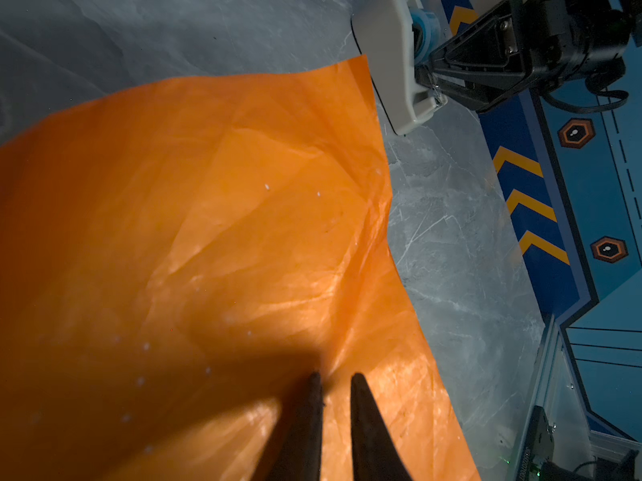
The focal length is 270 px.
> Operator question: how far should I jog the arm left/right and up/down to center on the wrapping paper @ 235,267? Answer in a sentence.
Move the gripper 30 mm to the left and 45 mm up.
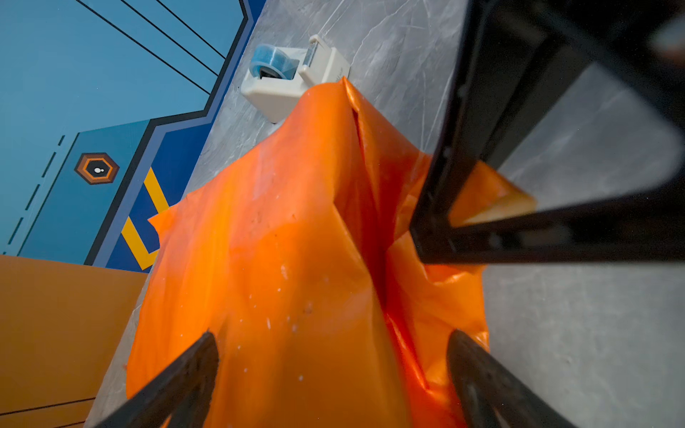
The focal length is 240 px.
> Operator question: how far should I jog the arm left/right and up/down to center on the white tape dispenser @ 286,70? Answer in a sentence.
Move the gripper 49 mm to the left and 96 mm up.
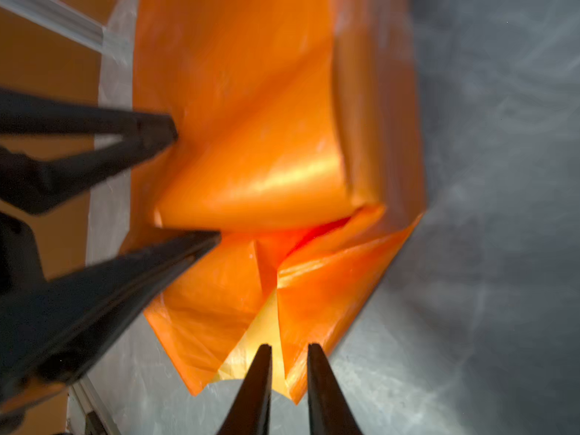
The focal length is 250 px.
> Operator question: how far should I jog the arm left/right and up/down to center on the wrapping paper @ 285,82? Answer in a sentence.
Move the gripper 2 mm to the left and 88 mm up.
